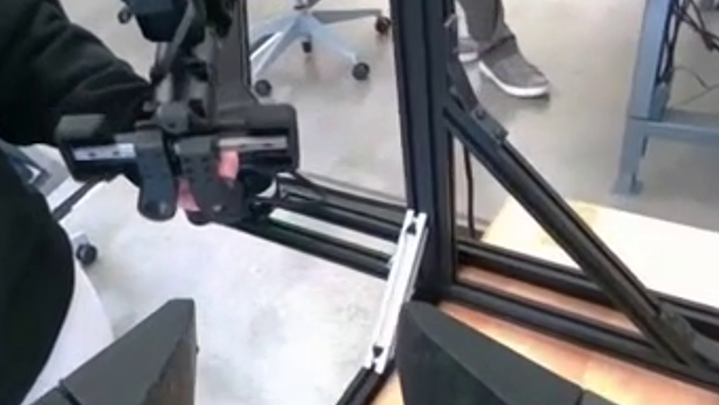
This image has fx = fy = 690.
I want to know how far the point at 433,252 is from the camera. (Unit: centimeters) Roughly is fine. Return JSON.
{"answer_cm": 67}
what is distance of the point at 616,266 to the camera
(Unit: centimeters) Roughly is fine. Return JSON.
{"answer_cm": 59}
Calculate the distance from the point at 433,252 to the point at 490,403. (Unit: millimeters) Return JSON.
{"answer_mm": 599}
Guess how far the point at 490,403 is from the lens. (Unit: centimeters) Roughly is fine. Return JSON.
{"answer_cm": 8}
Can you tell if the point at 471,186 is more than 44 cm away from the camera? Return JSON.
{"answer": true}
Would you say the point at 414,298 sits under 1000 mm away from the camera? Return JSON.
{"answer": true}
